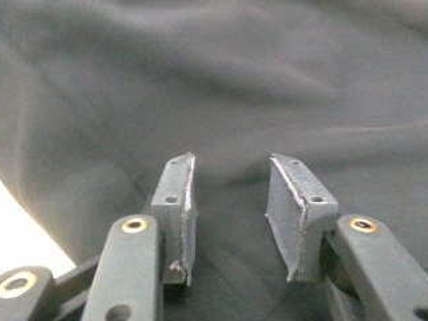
**Question:** Does the spot at column 333, row 213 appear closer to the camera than the dark fabric at column 222, row 80 in this picture? Yes or no?
**Answer:** Yes.

**Question:** which is nearer, the spot at column 164, row 124 or the spot at column 369, row 197
**Answer:** The spot at column 369, row 197.

**Question:** Estimate the real-world distance between the spot at column 204, row 182 and the dark fabric at column 222, row 80. I need it in metres.
**Answer:** 0.059 m.

**Question:** Estimate the camera's range to the spot at column 368, row 163. I need it in metres.
**Answer:** 0.123 m.

**Question:** Has the spot at column 35, row 103 got more than 0.3 m of space between it and the camera? Yes or no?
**Answer:** No.

**Question:** Report the depth value at the spot at column 204, row 182. I need it in metres.
**Answer:** 0.122 m.

**Question:** In this picture, how far from the camera is the spot at column 119, row 143, in metres?
**Answer:** 0.128 m.

**Question:** Kindly provide the distance between the spot at column 164, row 124 and the spot at column 35, row 103. I need it in metres.
**Answer:** 0.063 m.

